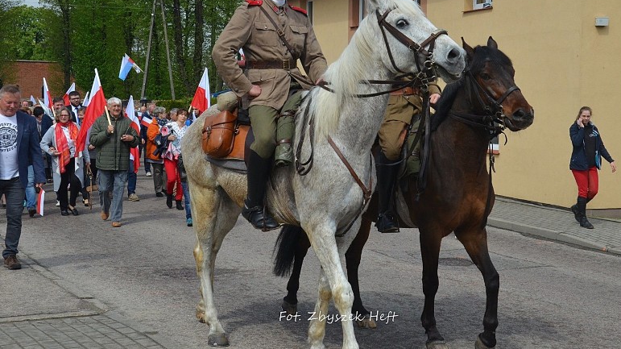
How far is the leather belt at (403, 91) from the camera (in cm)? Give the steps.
Edge pixels: (391, 92), (419, 90)
True size ≈ 24.5 cm
Size in the image = √((419 - 391)² + (92 - 90)²) = 28 px
Focal length ≈ 800 px
Depth = focal length × true size / size in the image = 800 × 24.5 / 28 = 700.0 cm
